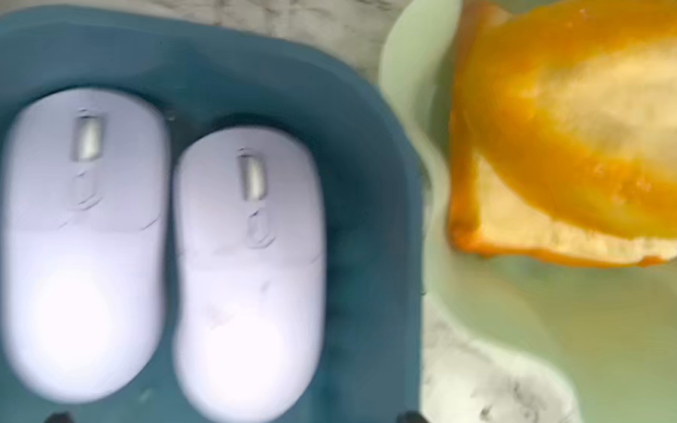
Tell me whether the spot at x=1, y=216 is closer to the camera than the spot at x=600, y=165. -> Yes
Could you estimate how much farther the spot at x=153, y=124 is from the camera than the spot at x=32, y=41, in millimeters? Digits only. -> 37
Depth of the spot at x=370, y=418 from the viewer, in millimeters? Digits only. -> 185
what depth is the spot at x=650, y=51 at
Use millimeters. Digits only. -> 195
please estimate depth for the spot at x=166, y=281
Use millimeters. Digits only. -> 200
